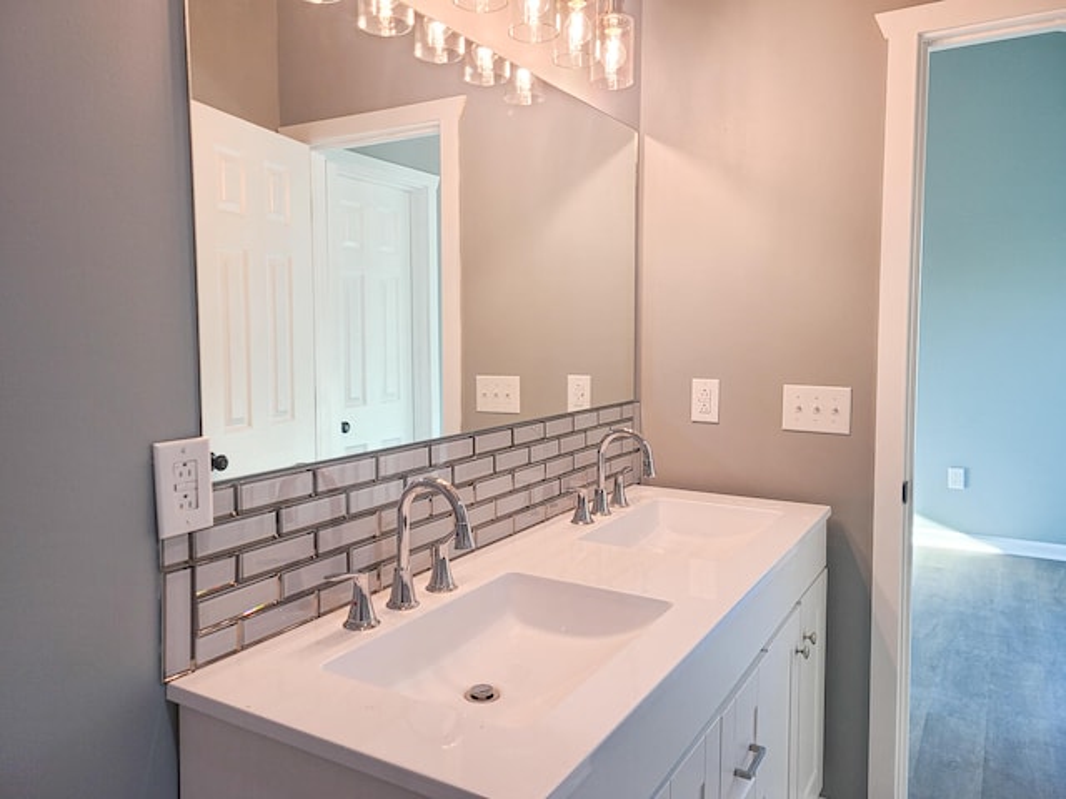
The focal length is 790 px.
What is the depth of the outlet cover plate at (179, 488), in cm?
98.6
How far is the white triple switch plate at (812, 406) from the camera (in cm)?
204.0
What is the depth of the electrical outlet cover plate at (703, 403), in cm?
218.9
